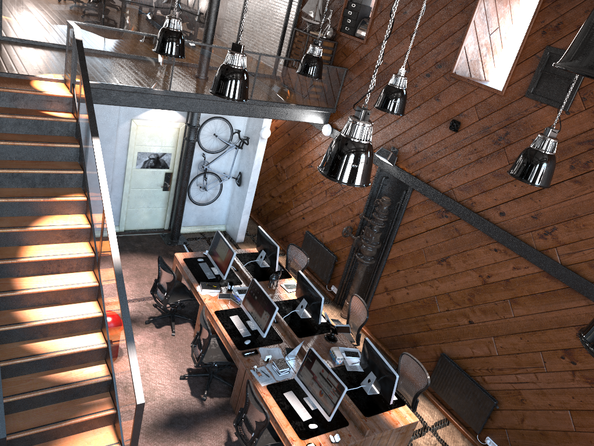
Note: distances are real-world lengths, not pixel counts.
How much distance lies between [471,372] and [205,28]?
672 cm

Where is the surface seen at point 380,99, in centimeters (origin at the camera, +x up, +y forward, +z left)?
(164, 684, -111)

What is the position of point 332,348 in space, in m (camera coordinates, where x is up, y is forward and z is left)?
(-1.69, 6.97, -0.48)

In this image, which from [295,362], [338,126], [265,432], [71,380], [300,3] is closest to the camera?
[71,380]

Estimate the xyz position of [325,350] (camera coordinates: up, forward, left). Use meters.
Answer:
(-1.74, 7.04, -0.38)

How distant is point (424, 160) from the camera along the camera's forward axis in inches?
305

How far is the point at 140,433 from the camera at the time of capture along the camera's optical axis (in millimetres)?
5997

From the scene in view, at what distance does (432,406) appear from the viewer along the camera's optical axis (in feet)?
25.2

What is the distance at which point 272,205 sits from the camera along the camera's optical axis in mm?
11247

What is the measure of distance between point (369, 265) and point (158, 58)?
15.2 feet

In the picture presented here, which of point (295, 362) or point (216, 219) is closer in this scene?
point (295, 362)

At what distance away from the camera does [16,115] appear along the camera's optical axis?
5.92m

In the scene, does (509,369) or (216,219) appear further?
(216,219)

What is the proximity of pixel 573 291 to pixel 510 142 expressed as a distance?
1.99 meters

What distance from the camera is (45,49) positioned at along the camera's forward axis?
788 cm

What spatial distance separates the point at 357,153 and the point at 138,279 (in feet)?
19.4

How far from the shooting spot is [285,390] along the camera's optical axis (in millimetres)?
6158

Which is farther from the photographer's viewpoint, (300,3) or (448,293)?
(300,3)

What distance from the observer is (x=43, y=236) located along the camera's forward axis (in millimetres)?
5705

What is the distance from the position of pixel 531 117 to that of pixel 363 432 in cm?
428

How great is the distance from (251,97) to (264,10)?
245cm

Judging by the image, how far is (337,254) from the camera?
9508 millimetres

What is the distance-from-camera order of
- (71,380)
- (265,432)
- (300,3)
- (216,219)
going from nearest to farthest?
(71,380) → (265,432) → (300,3) → (216,219)
